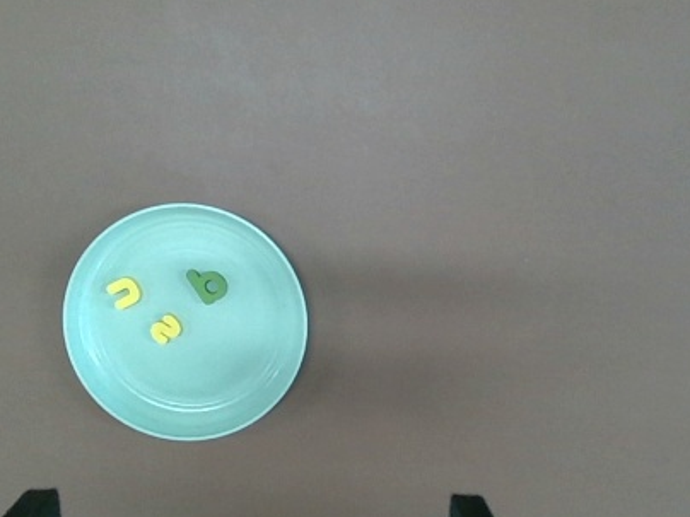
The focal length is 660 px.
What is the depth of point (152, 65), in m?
0.528
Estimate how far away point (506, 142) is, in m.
0.537
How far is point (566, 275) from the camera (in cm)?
55.4
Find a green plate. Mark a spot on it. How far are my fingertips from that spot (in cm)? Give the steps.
Where the fingertips would meet: at (261, 510), depth ≈ 16.4 cm
Green plate: at (187, 321), depth ≈ 55.8 cm
Forward = object depth - fingertip depth = 55.8 - 16.4 = 39.4 cm
Right of the fingertips ≈ -8.9 cm
Down from the fingertips ≈ -1.7 cm
Straight-line distance = √(forward² + right² + down²) = √(39.4² + (-8.9)² + (-1.7)²) = 40.4 cm
